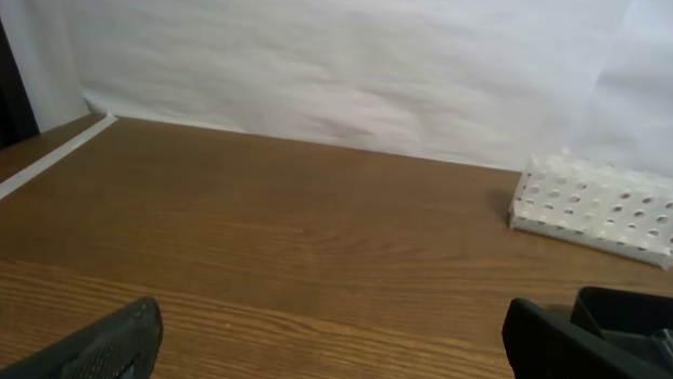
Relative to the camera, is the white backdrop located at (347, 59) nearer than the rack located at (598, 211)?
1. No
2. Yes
1
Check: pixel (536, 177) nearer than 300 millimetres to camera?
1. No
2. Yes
1
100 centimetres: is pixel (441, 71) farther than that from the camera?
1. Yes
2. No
2
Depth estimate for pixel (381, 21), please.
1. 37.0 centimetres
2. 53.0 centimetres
2
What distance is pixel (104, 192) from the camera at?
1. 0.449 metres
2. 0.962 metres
1
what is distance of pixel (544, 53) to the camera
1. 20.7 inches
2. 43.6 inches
1
